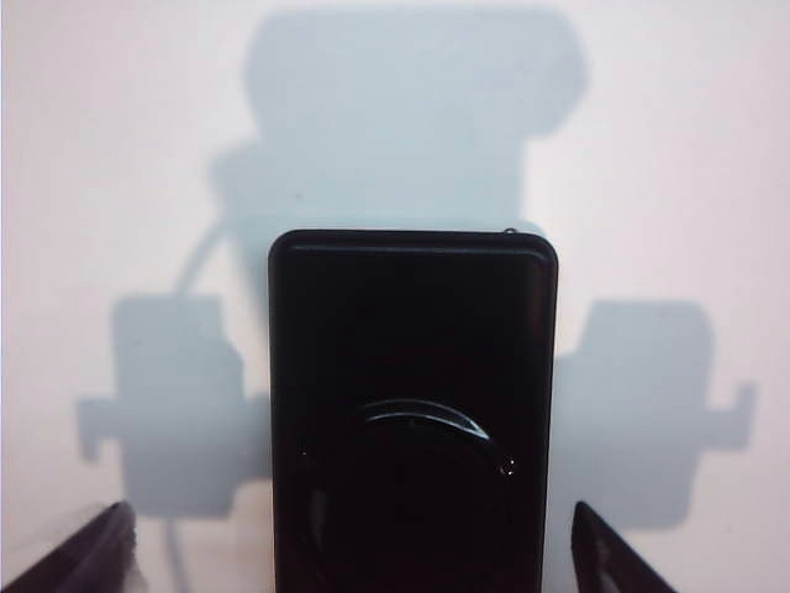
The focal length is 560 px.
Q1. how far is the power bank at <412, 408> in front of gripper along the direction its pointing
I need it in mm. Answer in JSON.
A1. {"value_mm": 39}

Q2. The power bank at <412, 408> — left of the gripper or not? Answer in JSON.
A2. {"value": false}

